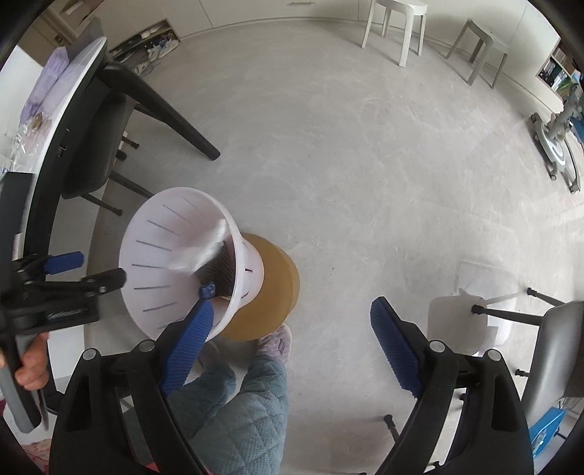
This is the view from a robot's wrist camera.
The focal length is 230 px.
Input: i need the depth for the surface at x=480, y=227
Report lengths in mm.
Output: The depth is 716 mm.
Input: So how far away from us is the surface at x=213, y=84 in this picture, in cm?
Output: Roughly 104.5 cm.
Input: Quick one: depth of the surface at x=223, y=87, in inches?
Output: Maybe 40.4 in.
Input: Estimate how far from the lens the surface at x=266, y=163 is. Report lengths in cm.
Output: Roughly 89.0 cm.
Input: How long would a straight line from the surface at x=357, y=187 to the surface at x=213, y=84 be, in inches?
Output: 41.0 in
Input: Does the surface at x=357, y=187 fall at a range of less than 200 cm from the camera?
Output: Yes.
